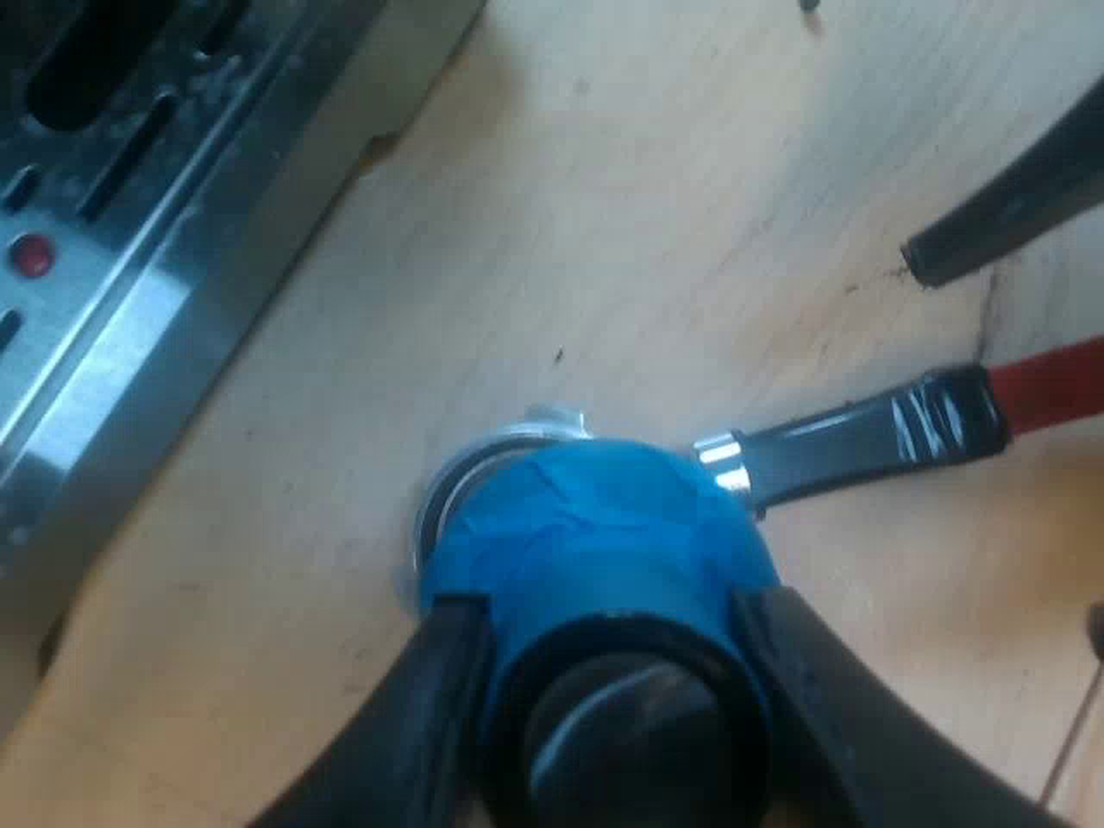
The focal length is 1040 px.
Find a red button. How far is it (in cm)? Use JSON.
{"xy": [31, 254], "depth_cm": 23.7}
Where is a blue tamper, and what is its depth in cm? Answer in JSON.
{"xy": [587, 533], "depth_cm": 11.9}
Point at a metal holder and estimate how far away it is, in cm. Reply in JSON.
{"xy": [452, 482], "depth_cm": 28.7}
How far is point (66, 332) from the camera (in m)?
0.236
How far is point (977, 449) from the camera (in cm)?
28.2
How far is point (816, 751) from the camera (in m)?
0.082
